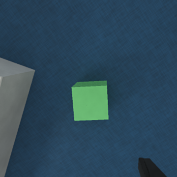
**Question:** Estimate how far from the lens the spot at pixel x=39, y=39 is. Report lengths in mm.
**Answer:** I'd say 222 millimetres.

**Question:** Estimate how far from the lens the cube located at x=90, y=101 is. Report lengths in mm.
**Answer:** I'd say 191 millimetres.

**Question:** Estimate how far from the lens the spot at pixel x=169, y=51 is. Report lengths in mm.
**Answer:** I'd say 210 millimetres.

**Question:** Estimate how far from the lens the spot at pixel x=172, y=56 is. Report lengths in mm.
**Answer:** I'd say 210 millimetres.

